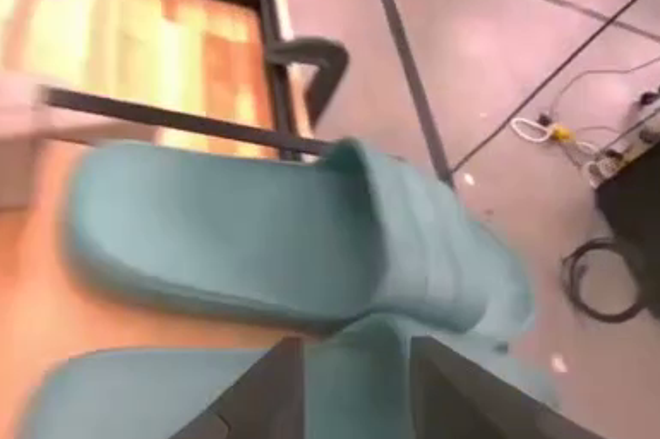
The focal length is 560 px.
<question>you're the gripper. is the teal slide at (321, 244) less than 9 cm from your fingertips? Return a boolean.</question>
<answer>False</answer>
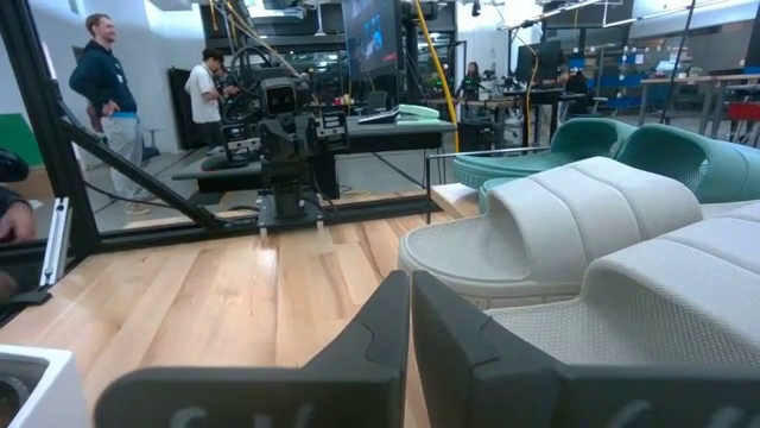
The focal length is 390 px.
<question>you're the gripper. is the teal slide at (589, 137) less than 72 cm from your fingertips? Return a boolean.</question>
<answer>True</answer>
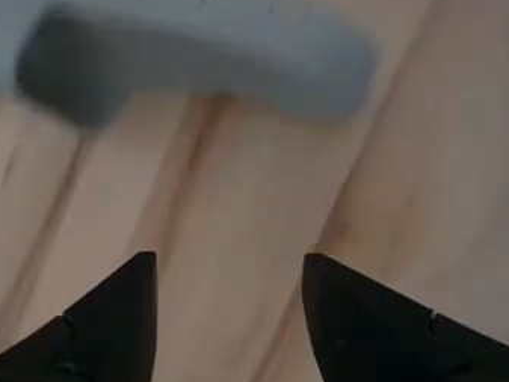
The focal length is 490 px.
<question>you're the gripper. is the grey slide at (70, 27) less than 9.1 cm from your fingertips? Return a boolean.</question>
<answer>False</answer>
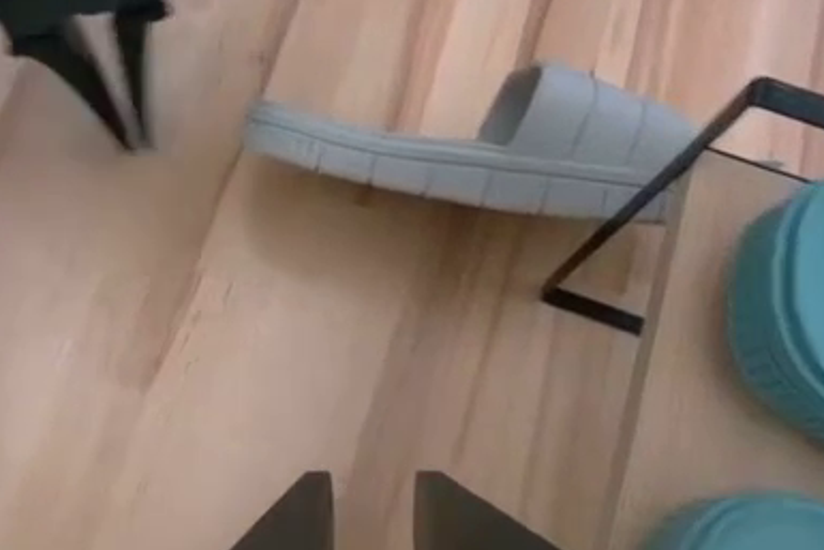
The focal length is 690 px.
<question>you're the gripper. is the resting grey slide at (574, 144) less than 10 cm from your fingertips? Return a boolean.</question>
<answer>False</answer>
